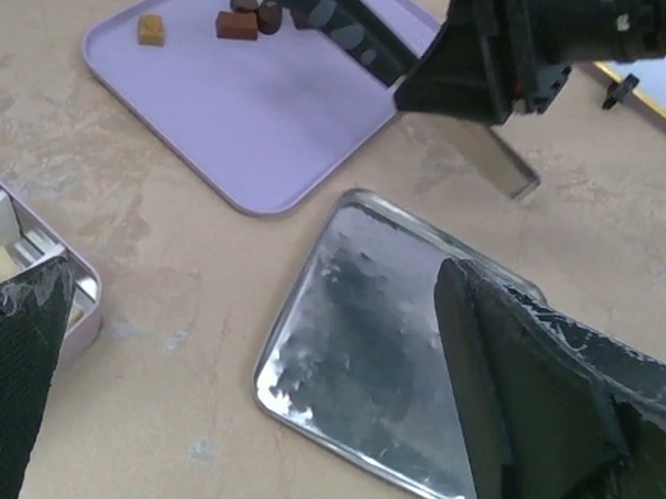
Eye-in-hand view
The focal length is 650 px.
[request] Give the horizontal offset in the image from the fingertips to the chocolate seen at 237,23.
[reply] Close to 4.8 centimetres to the left.
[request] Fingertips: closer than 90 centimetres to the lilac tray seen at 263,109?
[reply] yes
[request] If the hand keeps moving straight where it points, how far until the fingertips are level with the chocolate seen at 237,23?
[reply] It's 39.0 centimetres.
